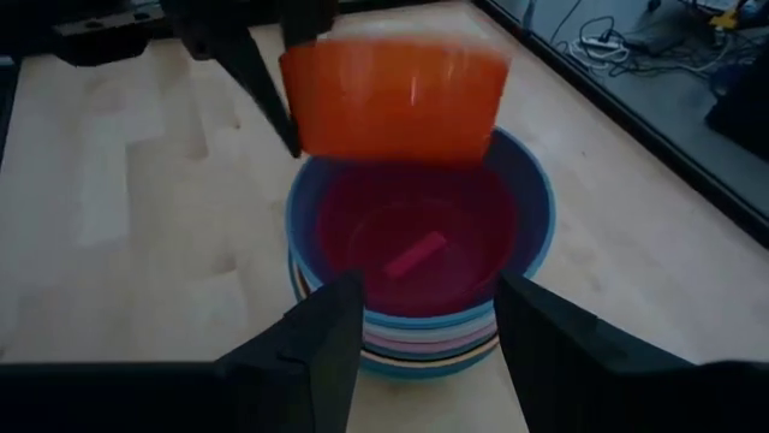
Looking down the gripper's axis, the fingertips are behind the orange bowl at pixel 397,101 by 82 mm.
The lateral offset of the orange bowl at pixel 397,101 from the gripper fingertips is 7 mm to the left.
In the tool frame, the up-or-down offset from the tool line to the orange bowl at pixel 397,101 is 44 mm up.
